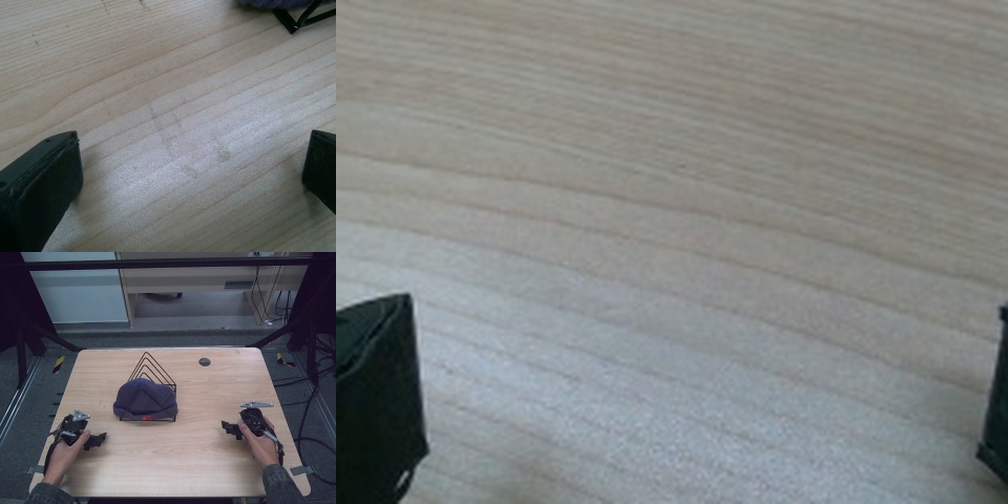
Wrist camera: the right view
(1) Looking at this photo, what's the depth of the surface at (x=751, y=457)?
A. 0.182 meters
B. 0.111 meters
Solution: B.
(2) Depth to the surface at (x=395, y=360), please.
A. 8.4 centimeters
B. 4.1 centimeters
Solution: A.
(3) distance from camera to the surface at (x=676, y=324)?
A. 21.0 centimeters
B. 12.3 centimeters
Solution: B.
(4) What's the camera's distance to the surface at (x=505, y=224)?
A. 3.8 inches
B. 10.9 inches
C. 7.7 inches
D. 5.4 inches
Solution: D.
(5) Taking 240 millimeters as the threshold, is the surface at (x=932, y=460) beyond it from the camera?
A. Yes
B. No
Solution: B.
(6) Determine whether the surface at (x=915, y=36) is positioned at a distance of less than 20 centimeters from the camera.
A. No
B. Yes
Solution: B.
